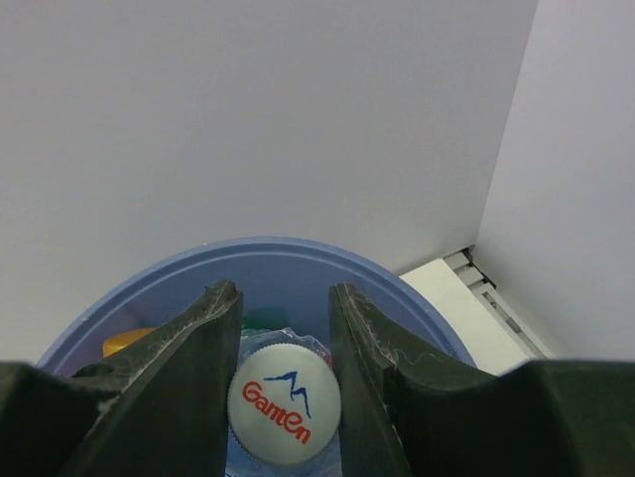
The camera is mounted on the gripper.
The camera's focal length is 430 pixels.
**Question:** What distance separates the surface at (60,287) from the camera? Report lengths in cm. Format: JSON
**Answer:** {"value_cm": 35.8}

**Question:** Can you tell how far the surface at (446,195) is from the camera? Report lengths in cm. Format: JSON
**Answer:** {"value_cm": 51.4}

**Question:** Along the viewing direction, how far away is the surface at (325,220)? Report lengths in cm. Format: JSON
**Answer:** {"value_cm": 44.8}

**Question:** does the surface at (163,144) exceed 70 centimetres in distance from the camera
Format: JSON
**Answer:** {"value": false}

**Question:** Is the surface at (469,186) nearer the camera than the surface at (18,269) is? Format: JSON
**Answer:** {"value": false}

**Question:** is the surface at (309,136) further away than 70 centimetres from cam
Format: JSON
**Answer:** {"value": false}

